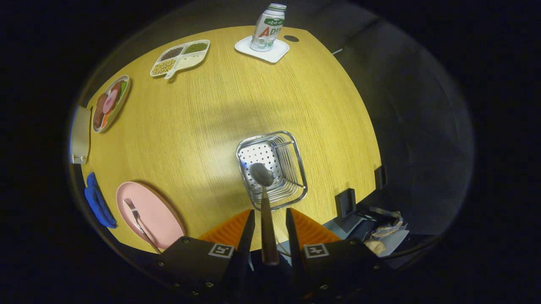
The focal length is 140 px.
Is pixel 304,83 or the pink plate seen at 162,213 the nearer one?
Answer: pink plate seen at 162,213
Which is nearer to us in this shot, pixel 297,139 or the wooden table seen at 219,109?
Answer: wooden table seen at 219,109
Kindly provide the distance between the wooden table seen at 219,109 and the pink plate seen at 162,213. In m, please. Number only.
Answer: 0.283
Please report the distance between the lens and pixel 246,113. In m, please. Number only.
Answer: 0.267
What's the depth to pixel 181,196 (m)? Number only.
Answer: 0.224
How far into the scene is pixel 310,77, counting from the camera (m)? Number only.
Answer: 0.317
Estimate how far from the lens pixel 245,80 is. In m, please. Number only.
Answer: 0.270
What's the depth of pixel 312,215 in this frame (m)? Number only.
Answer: 0.302
